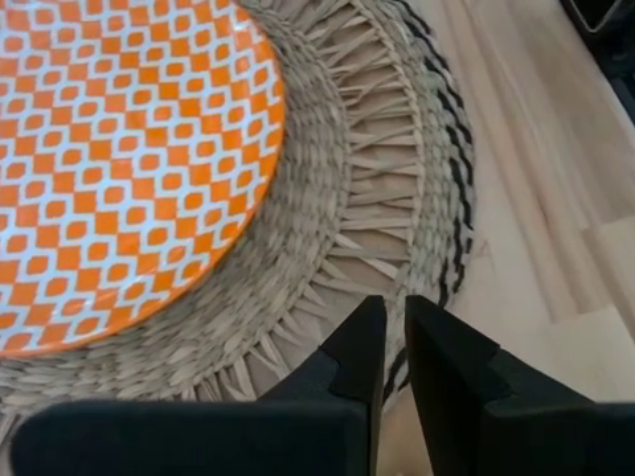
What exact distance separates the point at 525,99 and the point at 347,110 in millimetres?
96

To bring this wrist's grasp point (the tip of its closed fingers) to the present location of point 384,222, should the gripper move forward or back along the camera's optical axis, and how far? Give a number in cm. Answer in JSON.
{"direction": "forward", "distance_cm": 9.4}

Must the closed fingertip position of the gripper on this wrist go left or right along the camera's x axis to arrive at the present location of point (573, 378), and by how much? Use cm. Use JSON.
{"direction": "right", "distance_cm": 9.0}

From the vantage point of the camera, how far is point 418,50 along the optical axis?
23.3cm

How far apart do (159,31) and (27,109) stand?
8.0 centimetres

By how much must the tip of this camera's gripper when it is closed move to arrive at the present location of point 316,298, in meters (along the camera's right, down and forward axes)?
(-0.020, 0.007, 0.087)

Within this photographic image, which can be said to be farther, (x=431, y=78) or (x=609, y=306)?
(x=431, y=78)

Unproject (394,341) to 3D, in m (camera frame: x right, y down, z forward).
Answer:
(0.034, 0.045, 0.183)

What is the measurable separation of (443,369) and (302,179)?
15.7 cm

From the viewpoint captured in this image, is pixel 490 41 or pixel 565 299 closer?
pixel 565 299

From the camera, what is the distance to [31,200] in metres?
0.217

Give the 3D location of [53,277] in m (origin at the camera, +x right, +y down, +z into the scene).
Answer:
(-0.118, 0.018, 0.201)

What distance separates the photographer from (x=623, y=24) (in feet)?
0.676

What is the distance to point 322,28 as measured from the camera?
25.1 centimetres

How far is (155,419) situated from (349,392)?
3.1cm

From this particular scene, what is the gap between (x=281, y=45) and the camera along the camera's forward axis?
0.245 metres

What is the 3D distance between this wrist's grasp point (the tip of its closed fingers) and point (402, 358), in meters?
0.083

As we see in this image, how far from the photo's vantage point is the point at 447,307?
18.7 cm

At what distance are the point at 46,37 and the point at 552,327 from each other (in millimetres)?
300

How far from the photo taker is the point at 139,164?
0.219 meters

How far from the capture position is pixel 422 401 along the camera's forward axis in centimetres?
8.5

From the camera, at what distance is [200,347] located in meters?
0.195

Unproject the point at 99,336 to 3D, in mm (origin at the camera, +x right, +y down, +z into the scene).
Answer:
(-86, 39, 177)

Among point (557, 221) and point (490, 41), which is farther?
point (490, 41)

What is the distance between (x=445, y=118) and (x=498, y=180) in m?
0.042
